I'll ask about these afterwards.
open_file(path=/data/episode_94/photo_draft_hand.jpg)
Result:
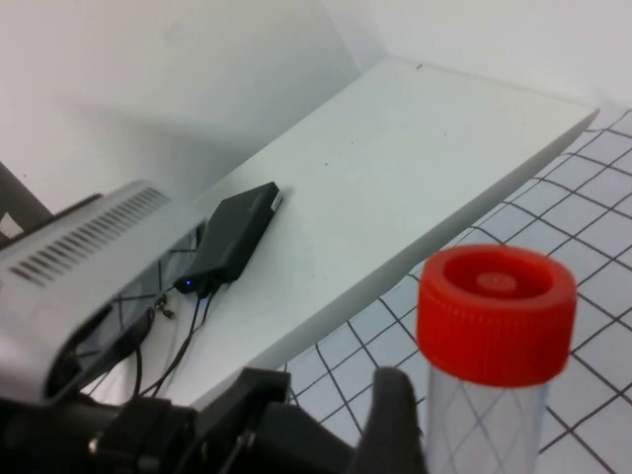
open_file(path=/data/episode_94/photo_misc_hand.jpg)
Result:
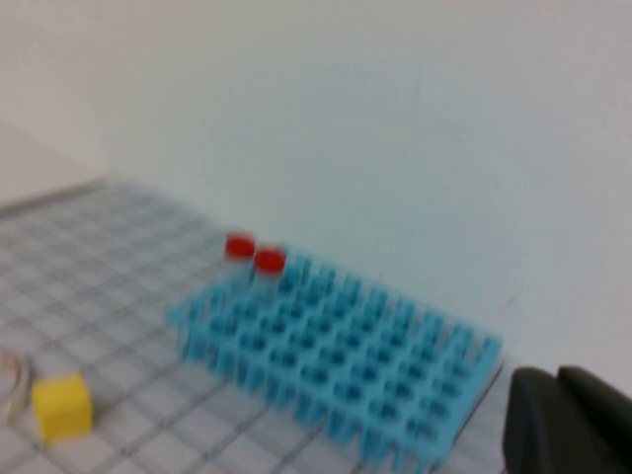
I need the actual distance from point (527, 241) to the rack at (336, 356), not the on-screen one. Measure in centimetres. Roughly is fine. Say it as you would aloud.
twenty-two centimetres
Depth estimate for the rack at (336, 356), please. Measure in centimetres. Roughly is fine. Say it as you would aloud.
fifty-two centimetres
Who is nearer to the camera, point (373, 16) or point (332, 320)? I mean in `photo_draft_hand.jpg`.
point (332, 320)
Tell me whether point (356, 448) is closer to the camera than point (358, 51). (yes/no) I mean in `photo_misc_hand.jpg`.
yes
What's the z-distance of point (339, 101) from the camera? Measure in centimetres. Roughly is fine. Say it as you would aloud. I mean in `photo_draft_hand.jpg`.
one hundred thirteen centimetres
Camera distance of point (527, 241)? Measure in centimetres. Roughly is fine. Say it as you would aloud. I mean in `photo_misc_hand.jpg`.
fifty-eight centimetres
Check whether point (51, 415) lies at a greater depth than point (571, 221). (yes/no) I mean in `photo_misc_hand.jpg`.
no
